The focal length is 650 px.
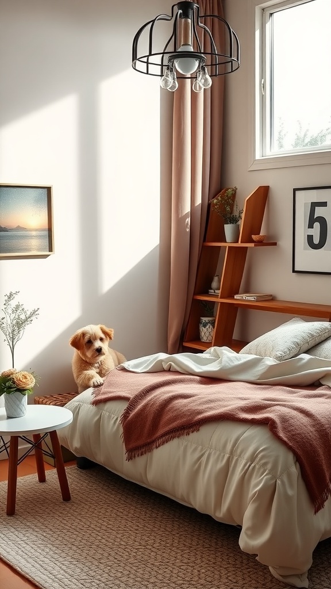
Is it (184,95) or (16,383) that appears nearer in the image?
(16,383)

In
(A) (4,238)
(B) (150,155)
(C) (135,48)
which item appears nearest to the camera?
(C) (135,48)

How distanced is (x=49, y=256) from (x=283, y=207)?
1522 mm

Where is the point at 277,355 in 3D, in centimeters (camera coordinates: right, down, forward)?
(56, 31, 326)

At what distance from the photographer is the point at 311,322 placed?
3490 millimetres

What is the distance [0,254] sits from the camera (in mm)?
3605

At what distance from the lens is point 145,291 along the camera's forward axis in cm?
439

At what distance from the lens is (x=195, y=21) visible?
238cm

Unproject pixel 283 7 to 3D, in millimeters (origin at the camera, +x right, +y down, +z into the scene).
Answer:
(752, -1836, 4145)

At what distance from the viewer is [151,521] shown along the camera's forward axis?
280cm

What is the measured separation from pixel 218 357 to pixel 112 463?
0.81 m

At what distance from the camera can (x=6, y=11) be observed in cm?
357

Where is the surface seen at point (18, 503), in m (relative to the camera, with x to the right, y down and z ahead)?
(-0.69, 0.98, 3.03)

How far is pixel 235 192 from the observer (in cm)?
447

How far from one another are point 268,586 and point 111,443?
41.3 inches

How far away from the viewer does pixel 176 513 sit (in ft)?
9.46

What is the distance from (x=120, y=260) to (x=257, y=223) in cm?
93

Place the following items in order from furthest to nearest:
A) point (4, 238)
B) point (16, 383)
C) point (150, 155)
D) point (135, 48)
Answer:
1. point (150, 155)
2. point (4, 238)
3. point (16, 383)
4. point (135, 48)

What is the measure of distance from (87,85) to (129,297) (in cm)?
137

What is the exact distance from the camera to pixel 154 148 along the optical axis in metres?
4.34

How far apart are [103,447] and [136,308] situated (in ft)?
4.63

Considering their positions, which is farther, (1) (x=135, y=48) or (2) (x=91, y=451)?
(2) (x=91, y=451)

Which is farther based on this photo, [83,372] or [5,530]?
[83,372]
